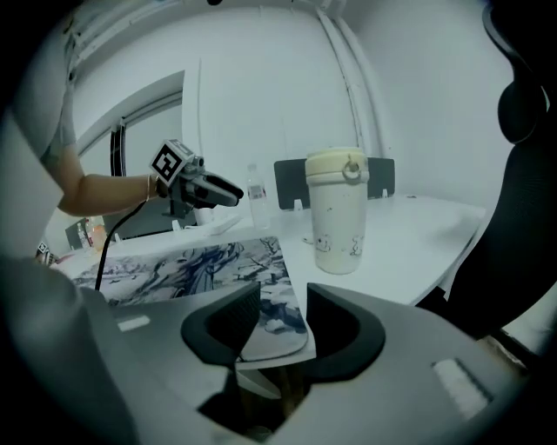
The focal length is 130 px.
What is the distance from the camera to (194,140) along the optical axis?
0.57m

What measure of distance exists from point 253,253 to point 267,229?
155 millimetres

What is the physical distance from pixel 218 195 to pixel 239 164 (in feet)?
1.64

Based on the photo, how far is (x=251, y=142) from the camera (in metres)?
0.65

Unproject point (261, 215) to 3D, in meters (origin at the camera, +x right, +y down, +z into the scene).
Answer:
(-0.066, -0.016, 0.441)

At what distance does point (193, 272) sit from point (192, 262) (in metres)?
0.05

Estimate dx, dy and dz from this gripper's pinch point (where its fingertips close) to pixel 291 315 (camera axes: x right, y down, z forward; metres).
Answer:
(0.019, 0.060, 0.028)

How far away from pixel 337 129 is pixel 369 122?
0.27 m

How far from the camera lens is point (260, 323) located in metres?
0.13

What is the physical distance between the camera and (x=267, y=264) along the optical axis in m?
0.25

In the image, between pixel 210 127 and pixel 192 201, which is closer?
pixel 192 201

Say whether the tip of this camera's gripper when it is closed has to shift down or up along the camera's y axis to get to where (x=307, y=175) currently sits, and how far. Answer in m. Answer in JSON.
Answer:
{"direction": "up", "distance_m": 0.116}

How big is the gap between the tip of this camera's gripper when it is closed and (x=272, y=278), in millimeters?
108

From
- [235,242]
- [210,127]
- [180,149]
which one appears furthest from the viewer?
[210,127]

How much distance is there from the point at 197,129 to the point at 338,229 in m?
0.84

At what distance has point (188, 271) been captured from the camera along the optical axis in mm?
237

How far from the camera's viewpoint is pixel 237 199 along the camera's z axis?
267 mm

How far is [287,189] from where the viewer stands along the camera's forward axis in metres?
0.62

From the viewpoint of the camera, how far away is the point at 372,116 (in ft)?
2.23

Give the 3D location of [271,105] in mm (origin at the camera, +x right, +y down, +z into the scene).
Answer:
(-57, -658, 612)

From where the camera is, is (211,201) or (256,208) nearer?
(211,201)

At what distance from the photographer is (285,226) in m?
0.46

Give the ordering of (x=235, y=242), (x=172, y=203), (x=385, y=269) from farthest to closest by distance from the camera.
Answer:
(x=235, y=242)
(x=172, y=203)
(x=385, y=269)

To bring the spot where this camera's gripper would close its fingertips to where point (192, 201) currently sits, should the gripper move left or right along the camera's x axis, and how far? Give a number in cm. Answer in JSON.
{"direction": "left", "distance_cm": 17.5}

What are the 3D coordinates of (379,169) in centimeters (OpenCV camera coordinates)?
(60.5, -31.2, 66.3)

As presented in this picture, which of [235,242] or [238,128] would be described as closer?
[235,242]

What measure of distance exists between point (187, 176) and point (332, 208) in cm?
25.5
